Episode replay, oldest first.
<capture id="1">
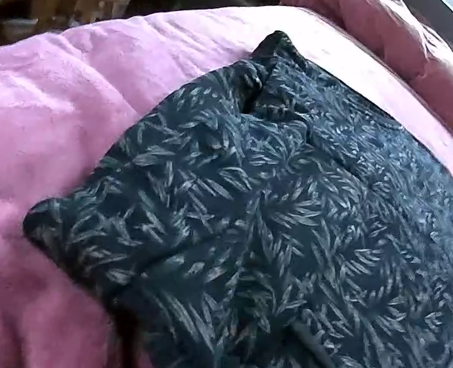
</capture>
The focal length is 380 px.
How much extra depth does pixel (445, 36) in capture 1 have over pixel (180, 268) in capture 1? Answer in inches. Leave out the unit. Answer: 52.6
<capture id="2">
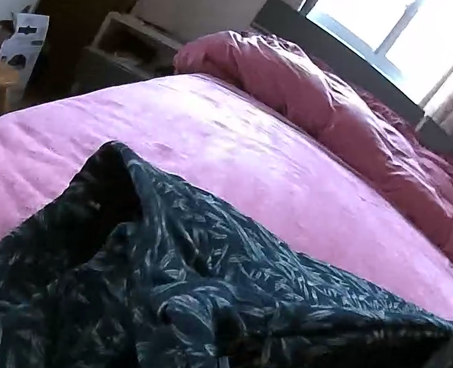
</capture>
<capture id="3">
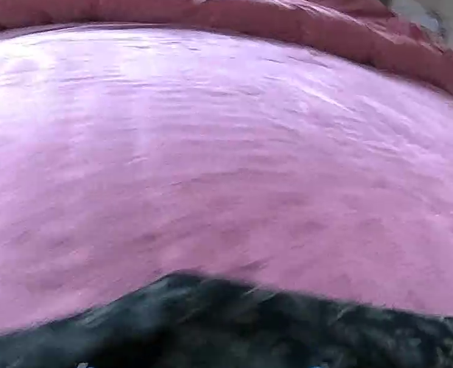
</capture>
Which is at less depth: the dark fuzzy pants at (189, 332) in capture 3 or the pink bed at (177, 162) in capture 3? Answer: dark fuzzy pants
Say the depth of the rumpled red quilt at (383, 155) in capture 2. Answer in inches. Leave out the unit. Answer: 40.9
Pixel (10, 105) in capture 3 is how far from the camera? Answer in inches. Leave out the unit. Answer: 12.8
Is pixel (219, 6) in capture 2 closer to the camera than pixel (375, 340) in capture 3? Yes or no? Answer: No
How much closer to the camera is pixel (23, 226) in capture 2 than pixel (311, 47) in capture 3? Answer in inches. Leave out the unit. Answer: 34.0
